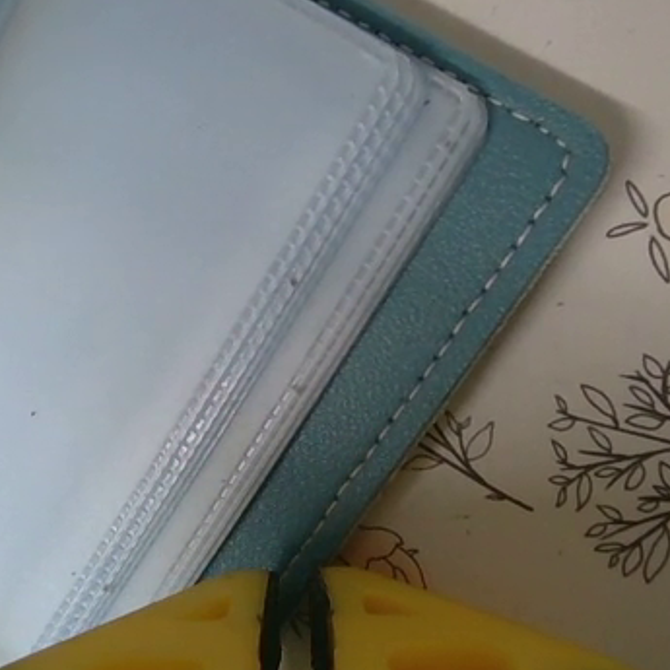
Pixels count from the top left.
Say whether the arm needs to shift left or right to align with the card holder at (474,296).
Going by the photo, right.

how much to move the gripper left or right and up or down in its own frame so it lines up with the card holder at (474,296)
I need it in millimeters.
Shift 19 millimeters right and 39 millimeters up.

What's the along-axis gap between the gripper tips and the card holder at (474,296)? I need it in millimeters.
Estimated 6 millimeters.

